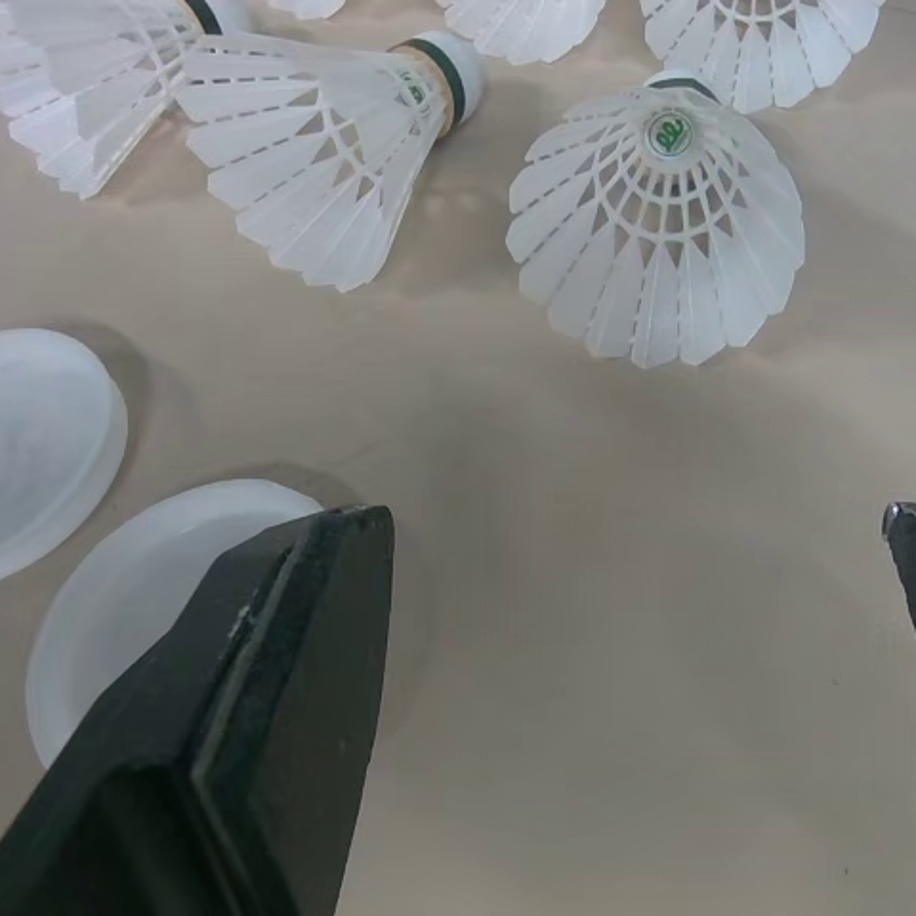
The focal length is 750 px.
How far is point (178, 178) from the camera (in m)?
0.195
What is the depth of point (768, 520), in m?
0.134
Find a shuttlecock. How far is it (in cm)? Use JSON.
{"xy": [663, 220], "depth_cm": 16.2}
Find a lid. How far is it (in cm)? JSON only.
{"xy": [149, 592], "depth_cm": 13.6}
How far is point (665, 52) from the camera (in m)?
0.201
